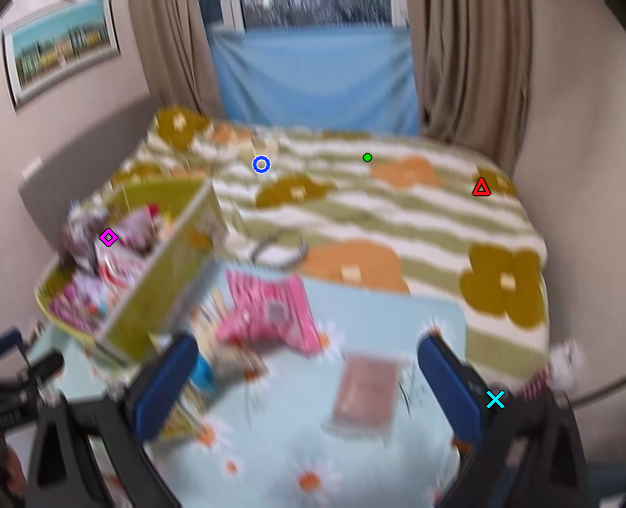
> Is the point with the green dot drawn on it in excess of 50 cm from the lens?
yes
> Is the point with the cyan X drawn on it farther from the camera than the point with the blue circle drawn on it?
no
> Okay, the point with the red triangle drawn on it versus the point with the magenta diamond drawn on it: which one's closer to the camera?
Comparing the point with the red triangle drawn on it and the point with the magenta diamond drawn on it, the smaller distance from the camera belongs to the point with the magenta diamond drawn on it.
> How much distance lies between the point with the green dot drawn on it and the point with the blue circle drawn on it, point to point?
Measured in 3D, the distance from the point with the green dot drawn on it to the point with the blue circle drawn on it is 43.2 cm.
